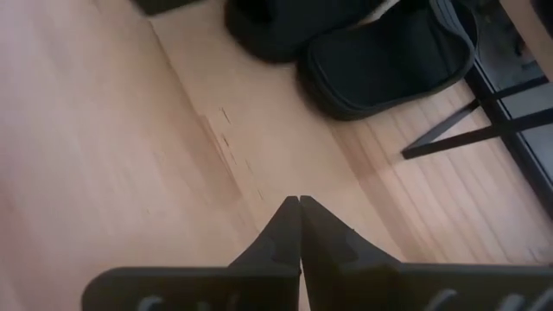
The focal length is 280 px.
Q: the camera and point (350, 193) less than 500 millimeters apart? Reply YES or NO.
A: YES.
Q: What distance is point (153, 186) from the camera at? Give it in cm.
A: ~19.2 centimeters.
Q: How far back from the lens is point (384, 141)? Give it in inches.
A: ~11.7 inches.
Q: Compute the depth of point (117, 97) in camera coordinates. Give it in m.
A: ~0.200 meters.
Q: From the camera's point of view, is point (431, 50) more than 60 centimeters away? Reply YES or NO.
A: NO.
